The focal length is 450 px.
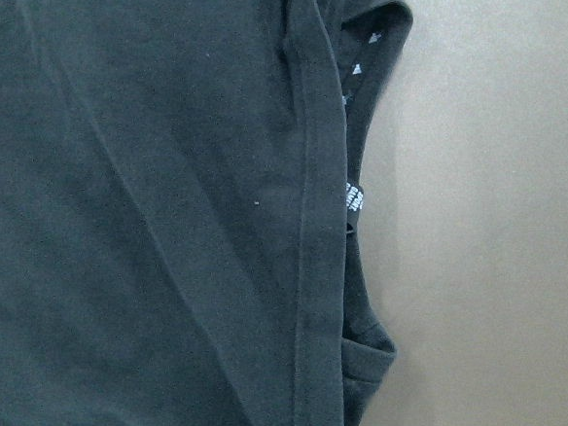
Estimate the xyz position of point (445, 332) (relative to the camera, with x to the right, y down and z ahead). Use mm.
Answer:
(81, 59, 226)

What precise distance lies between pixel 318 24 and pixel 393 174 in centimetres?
8.8

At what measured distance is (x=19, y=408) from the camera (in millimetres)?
219

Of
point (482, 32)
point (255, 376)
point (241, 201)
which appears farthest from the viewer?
point (482, 32)

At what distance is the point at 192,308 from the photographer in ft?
0.723

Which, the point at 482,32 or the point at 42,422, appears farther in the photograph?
the point at 482,32

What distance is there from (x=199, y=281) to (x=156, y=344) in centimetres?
3.8

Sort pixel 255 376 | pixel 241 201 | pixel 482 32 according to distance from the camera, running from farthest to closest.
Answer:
pixel 482 32 → pixel 241 201 → pixel 255 376

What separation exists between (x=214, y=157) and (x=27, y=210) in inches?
4.25

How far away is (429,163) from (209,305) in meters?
0.136

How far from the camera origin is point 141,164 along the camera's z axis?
234 millimetres

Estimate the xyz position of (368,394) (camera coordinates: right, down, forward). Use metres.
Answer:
(0.040, 0.086, 0.214)

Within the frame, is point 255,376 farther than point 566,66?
No

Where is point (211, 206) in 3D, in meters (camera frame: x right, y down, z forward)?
(-0.037, -0.003, 0.228)

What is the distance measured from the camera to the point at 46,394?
0.217 m

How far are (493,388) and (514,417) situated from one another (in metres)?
0.016

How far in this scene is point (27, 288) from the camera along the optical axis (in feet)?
0.766

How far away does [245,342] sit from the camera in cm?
21.2

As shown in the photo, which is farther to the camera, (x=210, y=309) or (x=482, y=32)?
(x=482, y=32)

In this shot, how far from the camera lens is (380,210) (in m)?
0.239

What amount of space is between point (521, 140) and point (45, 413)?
0.279 metres

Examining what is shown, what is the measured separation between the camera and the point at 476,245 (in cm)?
23.2

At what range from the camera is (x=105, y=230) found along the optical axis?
0.779 feet
